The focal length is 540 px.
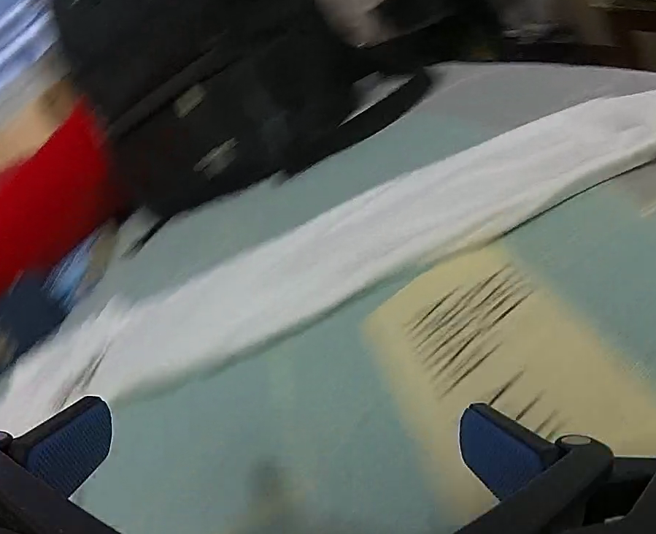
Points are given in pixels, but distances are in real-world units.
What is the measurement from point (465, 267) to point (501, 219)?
0.118ft

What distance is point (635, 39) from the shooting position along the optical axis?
0.82 m

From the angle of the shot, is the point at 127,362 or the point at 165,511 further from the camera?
the point at 127,362

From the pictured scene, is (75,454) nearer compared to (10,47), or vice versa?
(75,454)

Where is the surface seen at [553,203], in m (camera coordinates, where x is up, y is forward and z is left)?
(0.032, 0.260, -0.115)

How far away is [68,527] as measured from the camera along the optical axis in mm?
59

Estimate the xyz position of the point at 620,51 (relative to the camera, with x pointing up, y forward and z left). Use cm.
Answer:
(40.9, 87.2, -56.4)

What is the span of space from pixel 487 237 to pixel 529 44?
71.25 inches

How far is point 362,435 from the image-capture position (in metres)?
0.21

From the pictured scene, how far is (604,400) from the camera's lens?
0.533ft

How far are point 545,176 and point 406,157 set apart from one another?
148 mm

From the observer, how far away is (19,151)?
5.532 ft

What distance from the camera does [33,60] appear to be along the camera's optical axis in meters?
2.19

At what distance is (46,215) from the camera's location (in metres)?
0.72

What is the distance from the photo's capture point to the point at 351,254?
1.051 ft

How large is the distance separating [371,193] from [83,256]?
1.573ft

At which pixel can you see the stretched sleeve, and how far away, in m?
(379,223), 0.333 m

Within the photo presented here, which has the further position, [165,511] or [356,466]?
[165,511]
